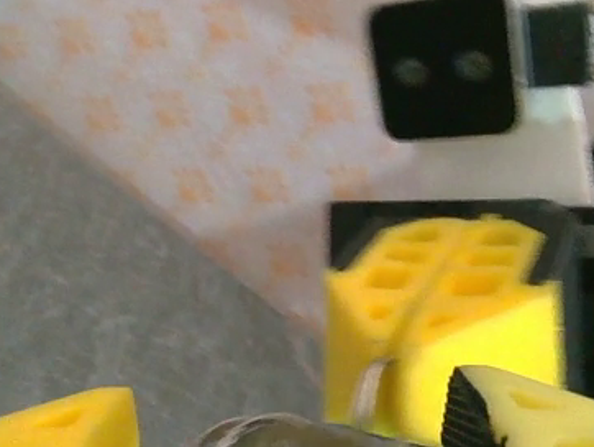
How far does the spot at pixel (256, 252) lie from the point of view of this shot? 76.8cm
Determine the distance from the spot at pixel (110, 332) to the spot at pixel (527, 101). 48.7cm
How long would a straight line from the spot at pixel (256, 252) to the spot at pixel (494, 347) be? 65.3cm
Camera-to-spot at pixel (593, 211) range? 18.2cm
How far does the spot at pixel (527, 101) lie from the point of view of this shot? 18.0cm
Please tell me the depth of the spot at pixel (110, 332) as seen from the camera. 58.8cm
